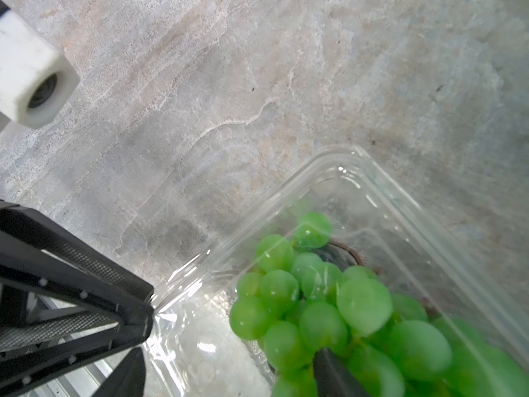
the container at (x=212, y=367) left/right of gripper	Left.
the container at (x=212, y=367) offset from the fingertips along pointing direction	56 mm.
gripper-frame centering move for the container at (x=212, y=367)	20 mm to the left / 84 mm down.
